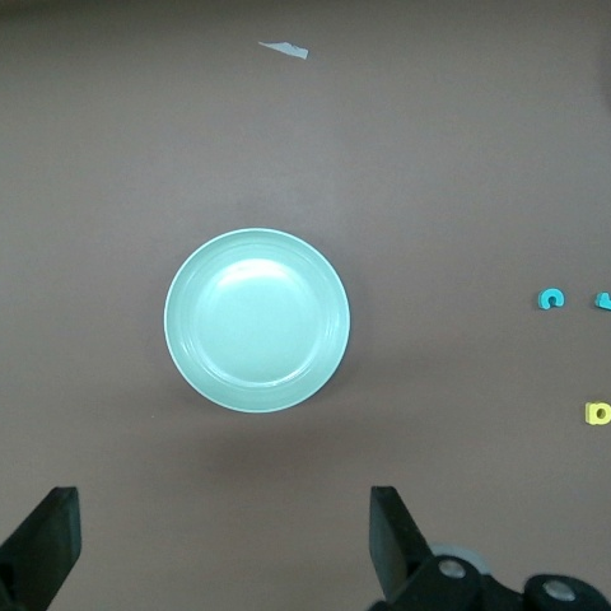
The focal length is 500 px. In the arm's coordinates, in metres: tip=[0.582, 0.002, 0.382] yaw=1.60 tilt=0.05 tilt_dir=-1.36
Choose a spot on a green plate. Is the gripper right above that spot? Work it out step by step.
Green plate: at (257, 308)
Where the gripper would land: (264, 334)
Error right in the picture ≈ -0.007 m
Error up in the picture ≈ 0.028 m
Picture right, in the arm's axes = (cos(yaw), sin(yaw)) = (cos(1.60), sin(1.60)) = (-0.029, 1.000)
Picture up, in the arm's axes = (-sin(yaw), cos(yaw)) = (-1.000, -0.029)
Move = error right · picture right + error up · picture up = -0.007 · (-0.029, 1.000) + 0.028 · (-1.000, -0.029) = (-0.028, -0.008) m
Goal = tip + move = (0.582, 0.002) + (-0.028, -0.008) = (0.554, -0.006) m
Length of the move = √((-0.028)² + (-0.008)²) = 0.029 m
Lined up (within 0.02 m)? 0.029 ≥ 0.02, so no
